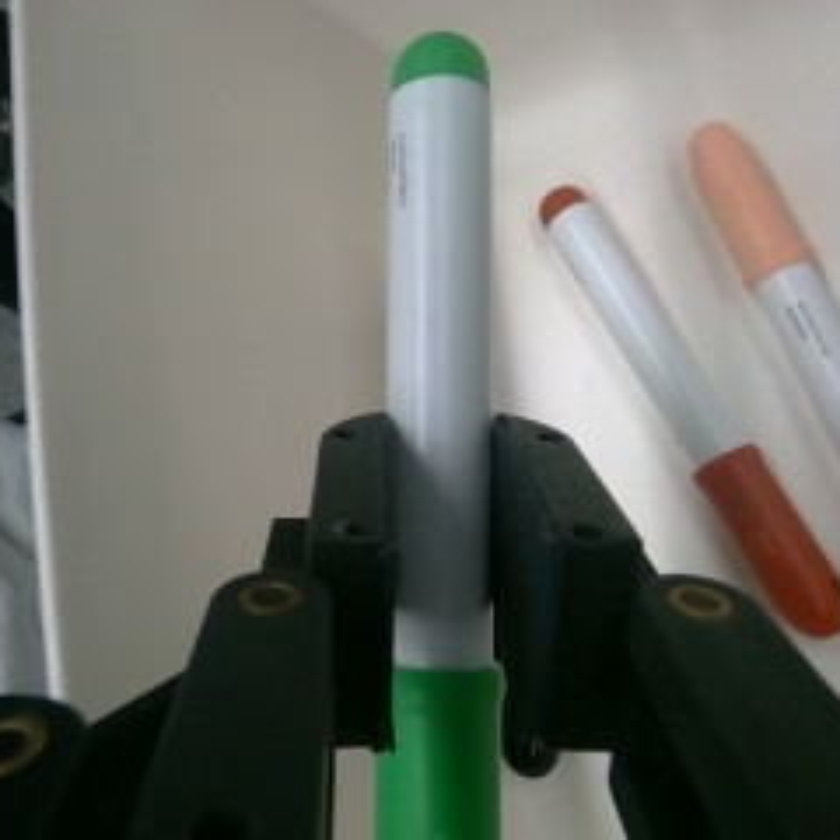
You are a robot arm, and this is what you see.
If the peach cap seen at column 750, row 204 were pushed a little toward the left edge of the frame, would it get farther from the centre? No.
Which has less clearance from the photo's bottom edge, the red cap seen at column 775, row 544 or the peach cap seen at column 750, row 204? The red cap.
